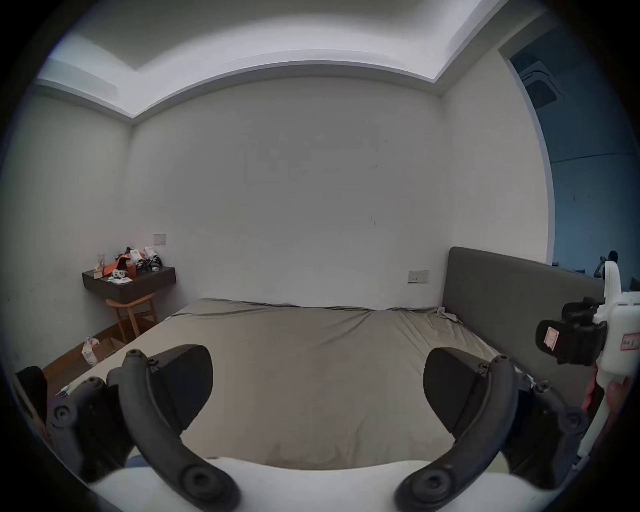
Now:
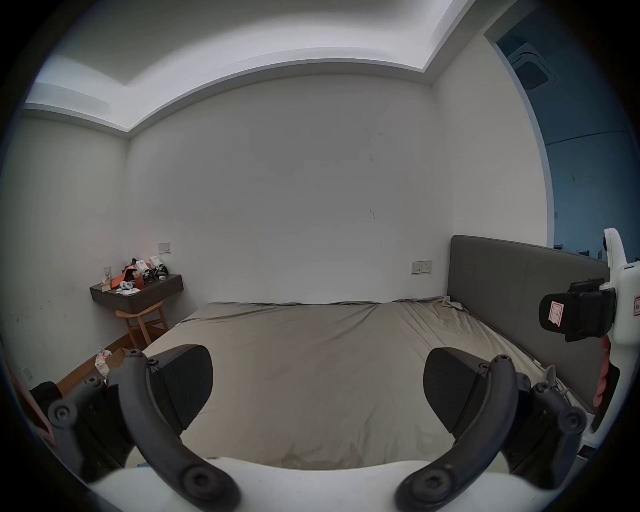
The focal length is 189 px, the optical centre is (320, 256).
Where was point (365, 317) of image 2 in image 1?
[359, 323]
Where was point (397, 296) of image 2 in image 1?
[391, 304]
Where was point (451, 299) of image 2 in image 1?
[446, 310]
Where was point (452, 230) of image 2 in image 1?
[450, 241]
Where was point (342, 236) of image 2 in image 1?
[340, 240]
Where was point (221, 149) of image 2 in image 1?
[225, 143]
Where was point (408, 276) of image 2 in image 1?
[404, 284]
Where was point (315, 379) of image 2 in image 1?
[306, 384]
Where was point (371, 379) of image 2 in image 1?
[363, 386]
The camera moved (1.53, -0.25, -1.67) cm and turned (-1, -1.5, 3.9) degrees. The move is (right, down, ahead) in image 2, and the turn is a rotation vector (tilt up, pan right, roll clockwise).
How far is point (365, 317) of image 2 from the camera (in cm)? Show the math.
Match in image 1: (359, 323)
Lens distortion: small
Corrected for the turn = (359, 323) rotated by (1, 1.5, -3.9) degrees = (368, 317)
Shift in x = 368 - 365 = 3 px, too small to triangulate
Depth ≈ 115.5 cm
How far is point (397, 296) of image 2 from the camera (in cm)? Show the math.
Match in image 1: (391, 304)
Lens distortion: small
Corrected for the turn = (391, 304) rotated by (1, 1.5, -3.9) degrees = (399, 296)
Shift in x = 399 - 397 = 2 px, too small to triangulate
Depth ≈ 136.1 cm
